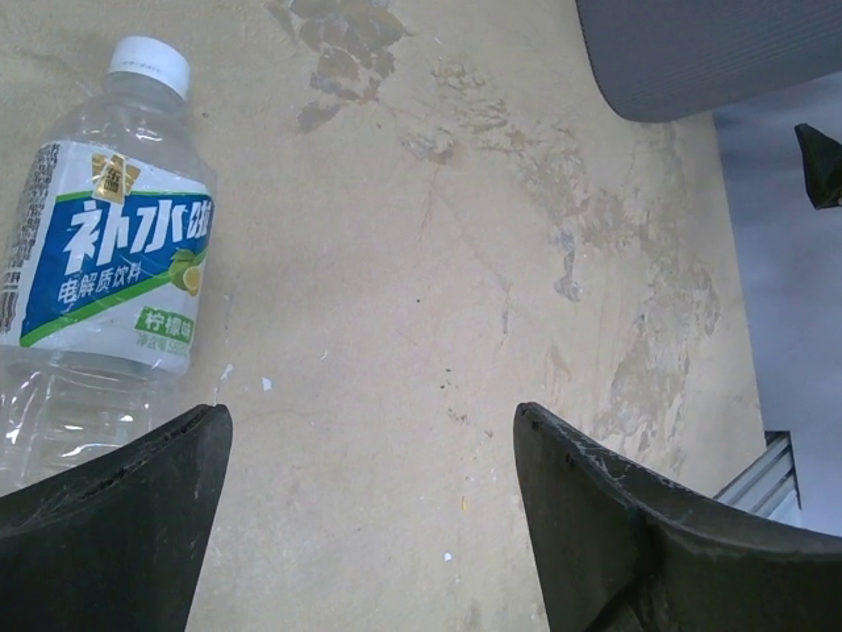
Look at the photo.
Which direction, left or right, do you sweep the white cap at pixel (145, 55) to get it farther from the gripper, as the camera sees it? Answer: left
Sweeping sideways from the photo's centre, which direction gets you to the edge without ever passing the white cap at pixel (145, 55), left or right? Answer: right
